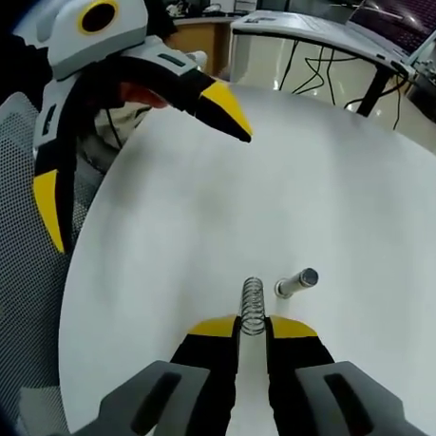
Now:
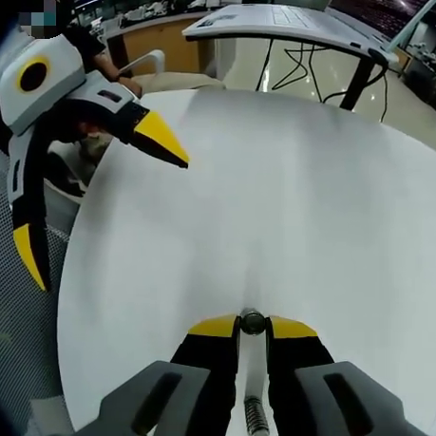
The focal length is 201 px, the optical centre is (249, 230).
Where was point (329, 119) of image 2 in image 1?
[351, 122]
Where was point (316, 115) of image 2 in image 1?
[340, 118]
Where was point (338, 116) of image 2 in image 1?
[359, 120]
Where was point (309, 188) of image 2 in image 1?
[338, 182]
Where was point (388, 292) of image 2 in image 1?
[409, 283]
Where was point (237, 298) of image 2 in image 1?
[276, 281]
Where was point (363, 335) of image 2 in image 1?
[389, 324]
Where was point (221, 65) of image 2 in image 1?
[235, 71]
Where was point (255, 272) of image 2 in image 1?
[293, 255]
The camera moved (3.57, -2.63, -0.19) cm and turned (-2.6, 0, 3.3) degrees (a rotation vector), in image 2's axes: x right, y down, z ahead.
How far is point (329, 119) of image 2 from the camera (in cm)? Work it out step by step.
Match in image 1: (351, 122)
Lens distortion: too large to triangulate
Depth ≈ 27.6 cm
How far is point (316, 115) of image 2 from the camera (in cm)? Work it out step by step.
Match in image 1: (340, 118)
Lens distortion: too large to triangulate
Depth ≈ 27.5 cm
